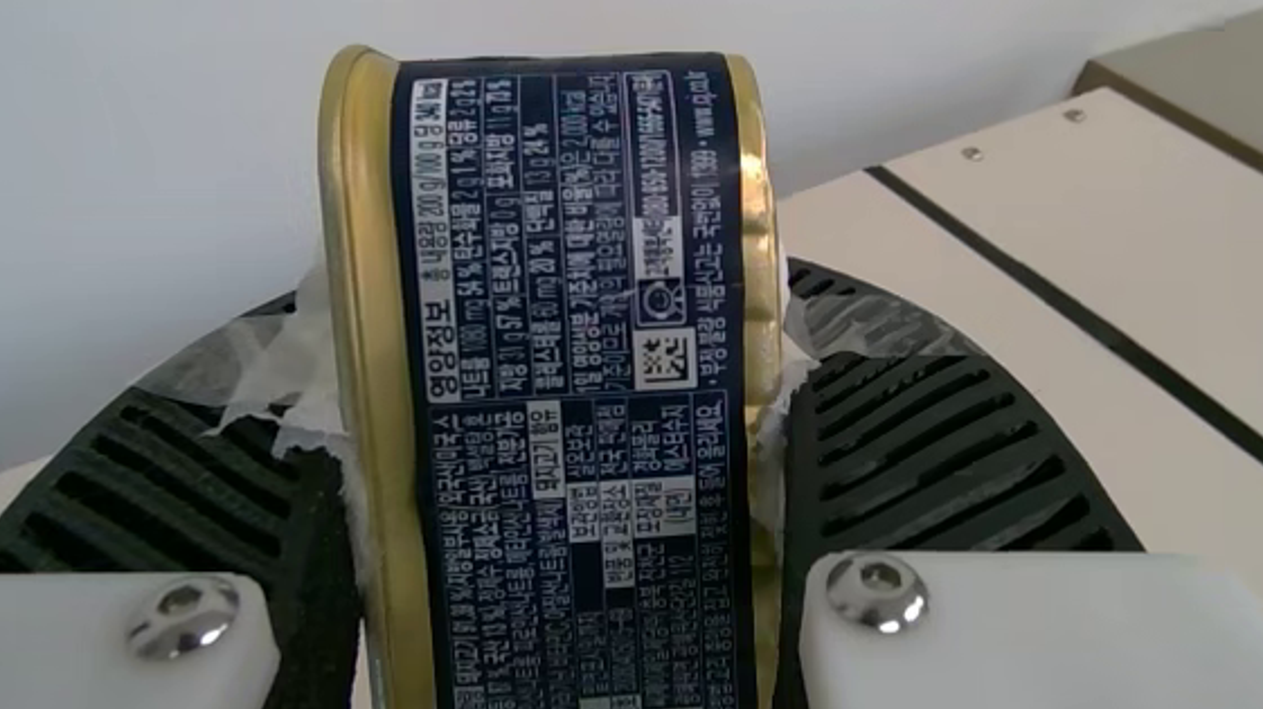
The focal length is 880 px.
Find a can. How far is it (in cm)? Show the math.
Position in the image: (579, 419)
Edge pixels: (348, 429), (774, 389)
Span in pixels = √((774 − 348)² + (429 − 389)²) = 428 px
Physical span ≈ 4.6 cm
Depth = focal length × physical span / span in pixels = 880 × 4.6 / 428 = 9.5 cm
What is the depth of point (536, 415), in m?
0.095
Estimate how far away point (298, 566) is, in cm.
7.8
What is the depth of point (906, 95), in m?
0.613
